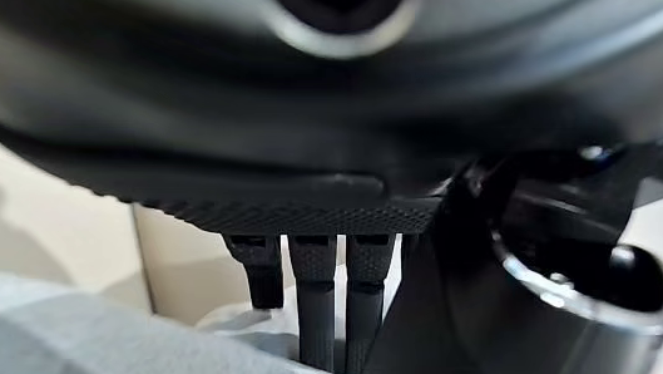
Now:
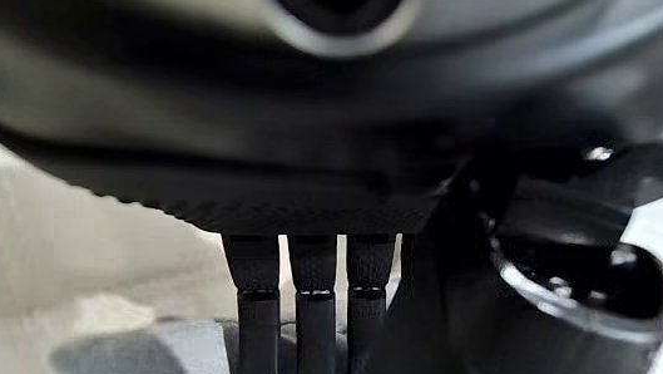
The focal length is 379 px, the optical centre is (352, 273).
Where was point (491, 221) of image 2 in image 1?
on the gripper
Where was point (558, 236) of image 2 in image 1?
moved
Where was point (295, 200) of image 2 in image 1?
on the gripper
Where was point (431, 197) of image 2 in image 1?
on the gripper
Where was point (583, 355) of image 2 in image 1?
on the gripper
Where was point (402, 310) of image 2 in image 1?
on the gripper
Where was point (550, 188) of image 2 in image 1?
on the gripper
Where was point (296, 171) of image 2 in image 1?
on the gripper
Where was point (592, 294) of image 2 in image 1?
on the gripper
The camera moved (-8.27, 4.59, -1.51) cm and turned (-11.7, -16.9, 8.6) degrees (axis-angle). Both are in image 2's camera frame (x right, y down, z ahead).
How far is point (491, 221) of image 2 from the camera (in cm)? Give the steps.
In image 1: it moves with the camera, so can't triangulate
Estimated depth ≈ 6.1 cm
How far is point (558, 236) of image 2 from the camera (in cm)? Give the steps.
In image 1: it moved, so can't triangulate
Estimated depth ≈ 6.3 cm
